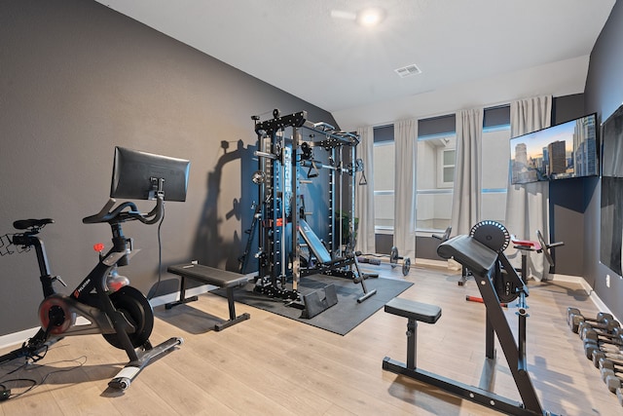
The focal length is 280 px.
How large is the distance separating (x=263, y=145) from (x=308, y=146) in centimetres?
81

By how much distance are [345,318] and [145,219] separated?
2078 millimetres

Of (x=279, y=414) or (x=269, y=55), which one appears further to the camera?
(x=269, y=55)

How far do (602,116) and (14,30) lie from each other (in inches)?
232

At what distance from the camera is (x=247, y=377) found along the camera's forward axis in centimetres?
189

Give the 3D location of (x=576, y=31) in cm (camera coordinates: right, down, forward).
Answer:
(310, -206, 322)

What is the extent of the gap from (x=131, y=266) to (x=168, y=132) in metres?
1.62

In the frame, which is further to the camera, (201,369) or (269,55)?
(269,55)

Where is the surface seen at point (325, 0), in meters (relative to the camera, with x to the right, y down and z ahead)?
(0.14, -2.04, 2.72)

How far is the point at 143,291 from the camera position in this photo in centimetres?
315

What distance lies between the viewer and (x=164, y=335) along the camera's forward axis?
2.53 meters

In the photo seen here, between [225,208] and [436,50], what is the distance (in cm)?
360

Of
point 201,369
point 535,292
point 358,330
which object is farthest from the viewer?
point 535,292

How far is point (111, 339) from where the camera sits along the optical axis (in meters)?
2.06

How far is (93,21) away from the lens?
2.78 m

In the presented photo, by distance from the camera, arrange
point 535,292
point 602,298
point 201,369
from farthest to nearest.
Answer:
point 535,292 → point 602,298 → point 201,369

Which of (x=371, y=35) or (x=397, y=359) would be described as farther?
(x=371, y=35)

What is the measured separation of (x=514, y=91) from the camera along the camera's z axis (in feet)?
14.6

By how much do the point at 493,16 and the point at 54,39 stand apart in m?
4.36

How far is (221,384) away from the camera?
182cm

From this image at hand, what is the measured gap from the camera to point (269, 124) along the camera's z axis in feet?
11.5

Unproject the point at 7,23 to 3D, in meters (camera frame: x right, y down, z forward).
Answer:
(-2.55, -1.54, 2.31)

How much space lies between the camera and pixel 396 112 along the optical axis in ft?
18.4
